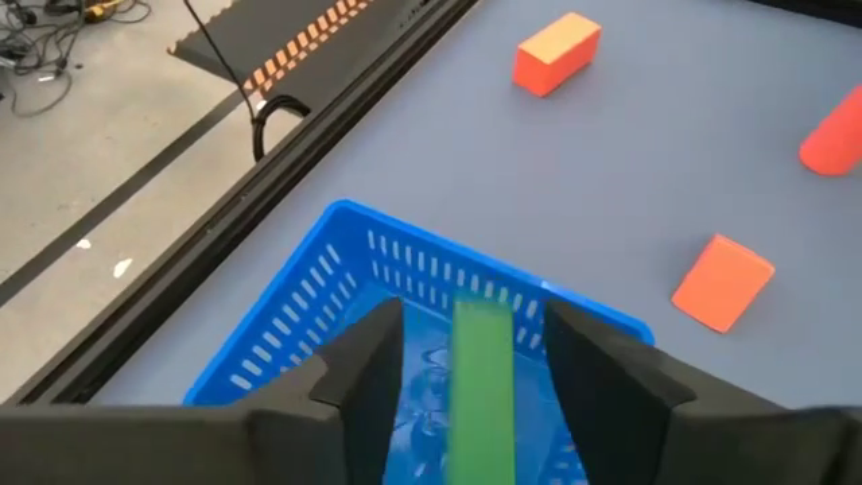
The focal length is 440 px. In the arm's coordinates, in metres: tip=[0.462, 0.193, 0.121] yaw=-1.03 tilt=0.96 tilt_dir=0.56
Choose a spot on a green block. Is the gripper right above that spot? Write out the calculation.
Green block: at (481, 384)
Where the gripper would land: (466, 414)
Offset right in the image ≈ 0.007 m
Offset up in the image ≈ 0.012 m
Image right, in the arm's axes = (cos(yaw), sin(yaw)) = (cos(-1.03), sin(-1.03)) = (0.515, -0.857)
Image up, in the arm's axes = (-sin(yaw), cos(yaw)) = (0.857, 0.515)
Move = offset right × image right + offset up × image up = 0.007 × (0.515, -0.857) + 0.012 × (0.857, 0.515) = (0.014, 0.000) m
Goal = tip + move = (0.462, 0.193) + (0.014, 0.000) = (0.476, 0.193) m
Length of the move = √(0.014² + 0.000²) = 0.014 m
Lined up (within 0.02 m)? 0.014 < 0.02, so yes
